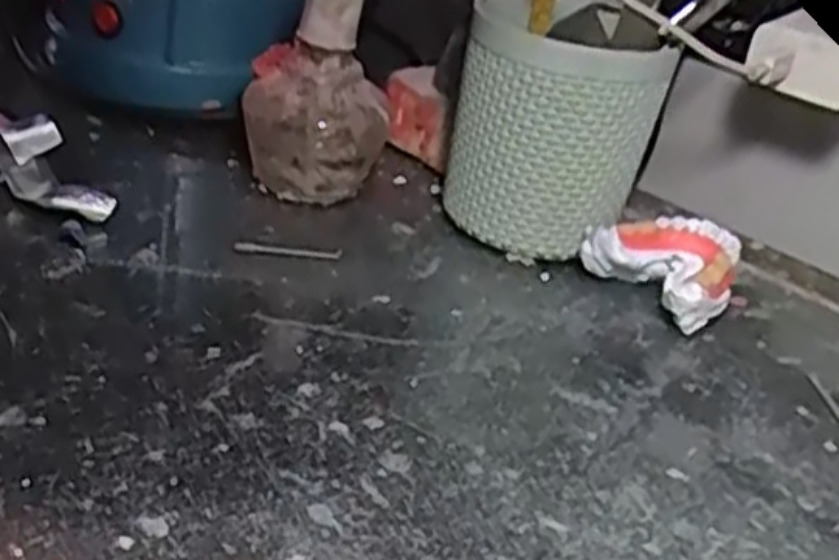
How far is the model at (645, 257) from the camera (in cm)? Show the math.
Opposite edges: (597, 228), (724, 310)
Physical span ≈ 7.0 cm
Apparent span = √((724 − 597)² + (310 − 228)²) = 151 px
Focal length ≈ 1040 px
Depth = focal length × physical span ÷ apparent span = 1040 × 7.0 ÷ 151 = 48.2 cm
